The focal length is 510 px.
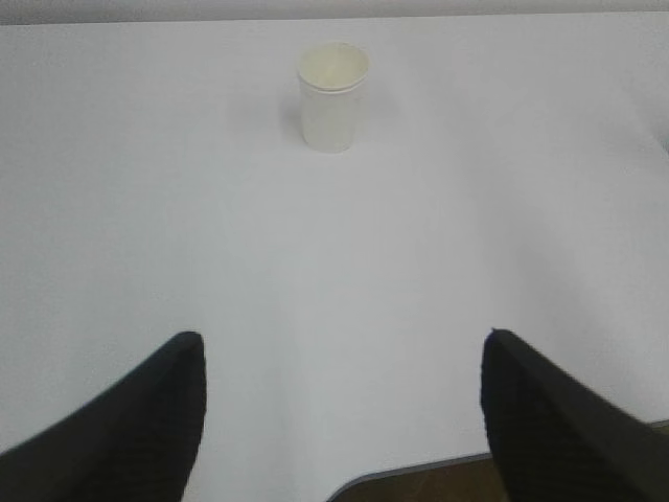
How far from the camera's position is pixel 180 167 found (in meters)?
0.496

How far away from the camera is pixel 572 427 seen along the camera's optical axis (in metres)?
0.079

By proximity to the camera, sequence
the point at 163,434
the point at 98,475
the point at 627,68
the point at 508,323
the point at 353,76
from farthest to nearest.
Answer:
1. the point at 627,68
2. the point at 353,76
3. the point at 508,323
4. the point at 163,434
5. the point at 98,475

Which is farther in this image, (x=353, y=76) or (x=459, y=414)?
(x=353, y=76)

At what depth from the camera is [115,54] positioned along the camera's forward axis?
1.980 ft

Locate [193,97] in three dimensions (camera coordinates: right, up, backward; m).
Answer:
(-0.153, 0.148, -0.563)

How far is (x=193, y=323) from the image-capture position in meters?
0.394

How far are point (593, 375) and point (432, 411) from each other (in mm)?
127

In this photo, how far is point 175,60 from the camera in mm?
604

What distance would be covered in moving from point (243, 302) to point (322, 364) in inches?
3.20

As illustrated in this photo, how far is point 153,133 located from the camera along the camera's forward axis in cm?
52.4

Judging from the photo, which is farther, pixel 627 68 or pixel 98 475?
pixel 627 68

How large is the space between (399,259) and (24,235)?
12.50 inches

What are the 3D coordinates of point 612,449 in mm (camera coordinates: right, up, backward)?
(38, -30, -72)

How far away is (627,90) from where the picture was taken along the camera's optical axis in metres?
0.617

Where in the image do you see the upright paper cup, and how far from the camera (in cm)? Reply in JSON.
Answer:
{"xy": [333, 96], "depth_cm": 46.1}

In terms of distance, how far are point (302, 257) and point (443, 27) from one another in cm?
41.8

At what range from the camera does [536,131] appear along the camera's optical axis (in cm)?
56.0
